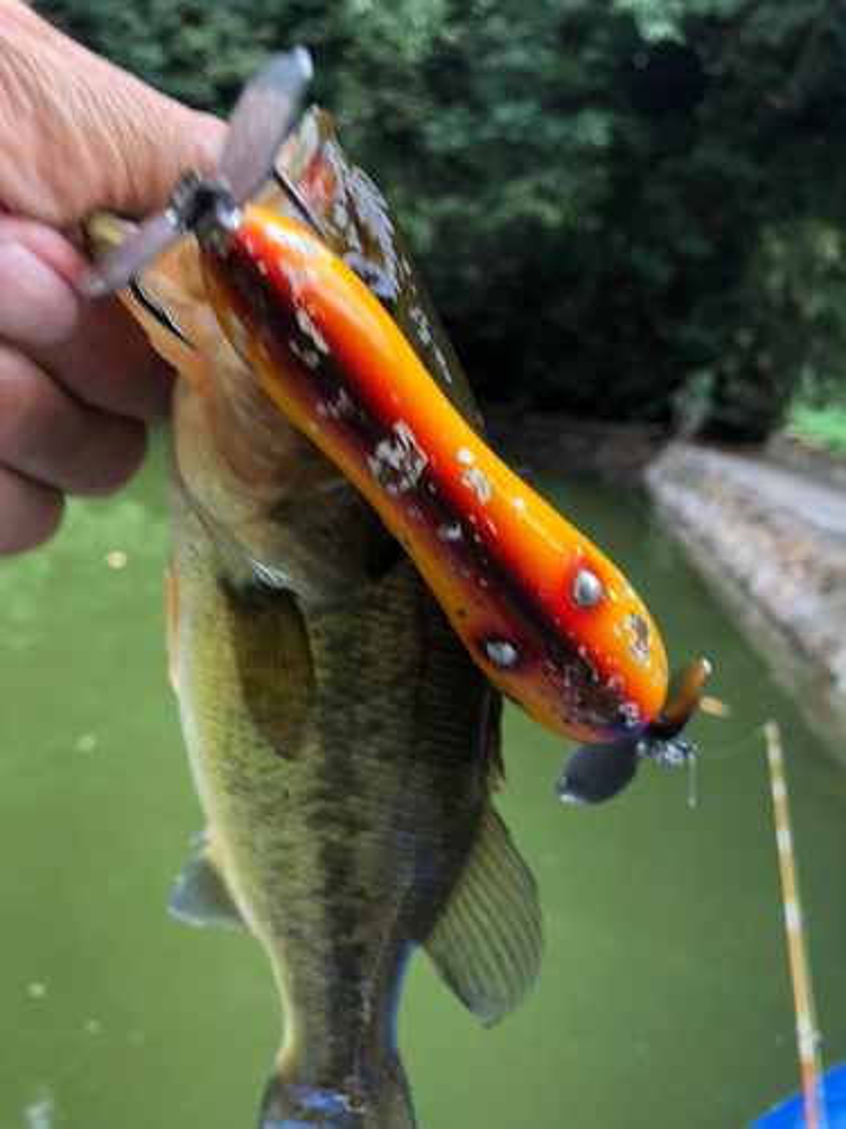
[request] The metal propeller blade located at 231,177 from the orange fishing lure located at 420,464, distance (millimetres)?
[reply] 47 mm
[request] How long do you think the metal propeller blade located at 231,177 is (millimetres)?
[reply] 44 mm
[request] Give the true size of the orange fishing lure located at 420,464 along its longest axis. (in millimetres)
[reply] 110 mm
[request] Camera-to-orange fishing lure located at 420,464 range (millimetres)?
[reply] 147 mm
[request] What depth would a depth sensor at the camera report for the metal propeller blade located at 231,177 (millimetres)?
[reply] 139 mm
